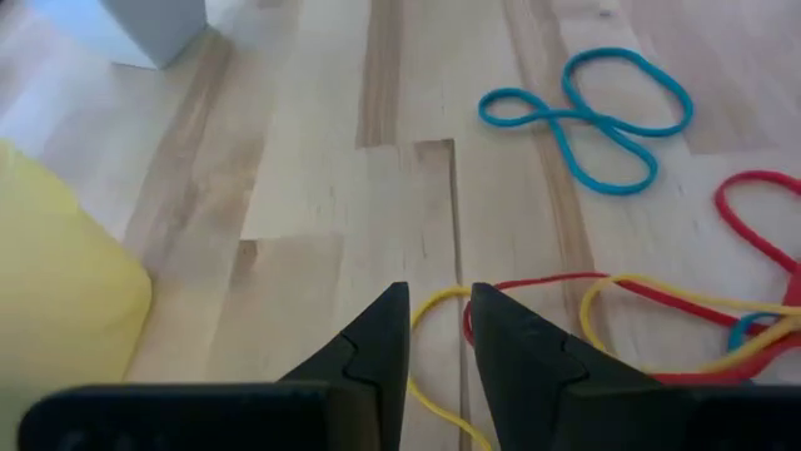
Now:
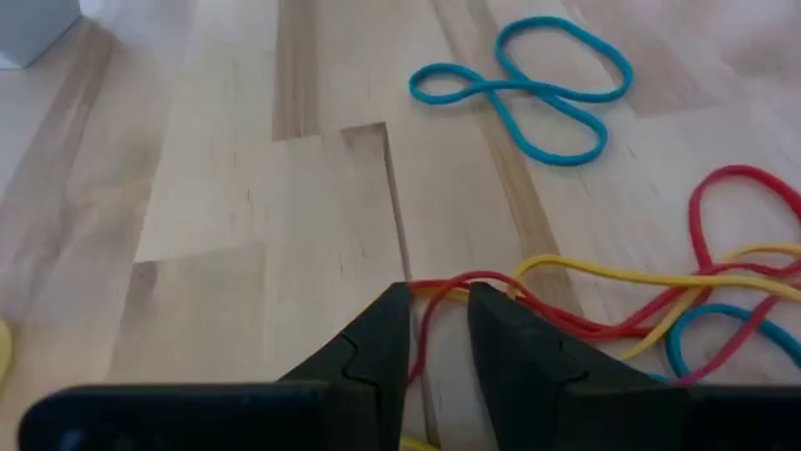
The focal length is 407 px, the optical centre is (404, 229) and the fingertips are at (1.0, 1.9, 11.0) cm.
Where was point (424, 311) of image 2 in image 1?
[463, 313]
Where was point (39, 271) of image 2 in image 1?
[170, 237]
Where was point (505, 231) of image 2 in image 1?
[548, 246]
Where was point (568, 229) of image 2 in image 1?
[607, 253]
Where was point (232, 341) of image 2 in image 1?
[312, 313]
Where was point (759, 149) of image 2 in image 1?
out of view
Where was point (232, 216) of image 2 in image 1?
[318, 208]
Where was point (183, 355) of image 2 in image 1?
[274, 319]
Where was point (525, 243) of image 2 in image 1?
[565, 258]
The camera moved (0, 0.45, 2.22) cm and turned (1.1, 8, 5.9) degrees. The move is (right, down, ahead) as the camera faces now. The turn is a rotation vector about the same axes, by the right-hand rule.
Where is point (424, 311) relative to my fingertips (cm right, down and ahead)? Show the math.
Same point in image 1: (463, 313)
Lens distortion: small
With the camera's turn undone = (463, 313) rotated by (-1.1, -8, -5.9) degrees = (415, 317)
Parallax in x = 415 - 424 = -9 px, too small to triangulate
Depth by eye ~ 11.1 cm
Right of the camera = (x - centre x) * depth / focal length = (424 - 404) * 11.1 / 407 = 0.5 cm
Down from the camera = (y - centre y) * depth / focal length = (311 - 229) * 11.1 / 407 = 2.2 cm
From the fingertips = (right, down, depth) - fingertips = (0.5, 2.2, 11.1) - (1.0, 1.9, 11.0) = (-0.5, 0.3, 0.1) cm
Would the fingertips close on that exact spot? yes
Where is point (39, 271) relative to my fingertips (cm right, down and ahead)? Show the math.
Same point in image 1: (170, 237)
Lens distortion: small
With the camera's turn undone = (170, 237) rotated by (-1.1, -8, -5.9) degrees = (90, 276)
Parallax in x = 90 - 39 = 51 px
Pixels from centre = 90 - 404 = -314 px
Depth = (focal length * move right - pixels from centre * move ahead) / parallax = (407 * 0 - (-314) * 2.22) / 51 = (0 - (-697.08)) / 51 = 697.08 / 51 = 13.7 cm
Right of the camera ~ -12.5 cm
Down from the camera ~ 1.4 cm
From the fingertips = (right, down, depth) - fingertips = (-12.5, 1.4, 13.7) - (1.0, 1.9, 11.0) = (-13.5, -0.5, 2.7) cm
Would the fingertips close on that exact spot? no
